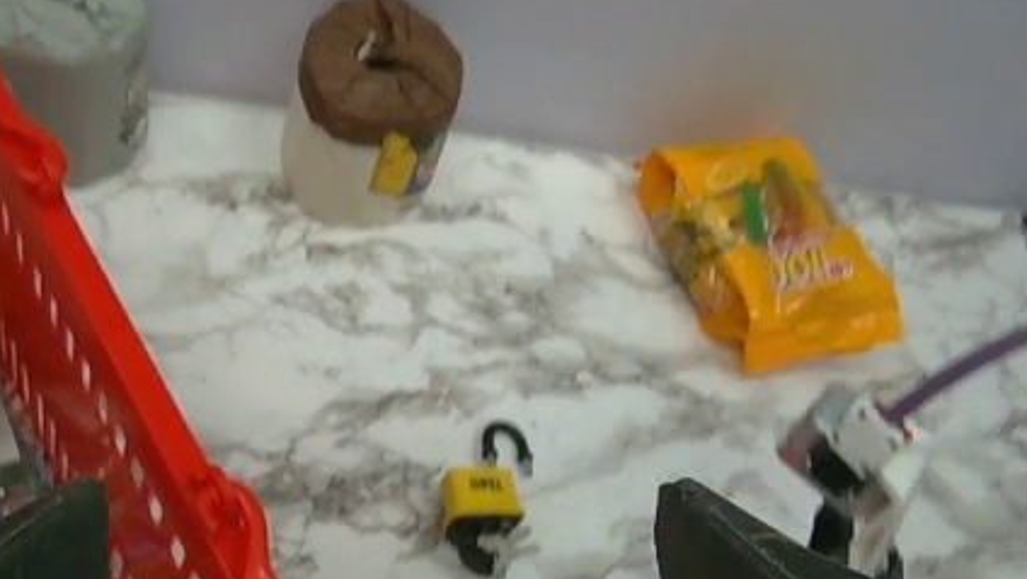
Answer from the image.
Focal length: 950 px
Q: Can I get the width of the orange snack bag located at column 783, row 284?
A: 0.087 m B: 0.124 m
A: B: 0.124 m
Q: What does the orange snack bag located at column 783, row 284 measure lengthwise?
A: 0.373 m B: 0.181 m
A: B: 0.181 m
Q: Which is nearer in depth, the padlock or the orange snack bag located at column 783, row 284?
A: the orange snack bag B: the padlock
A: B: the padlock
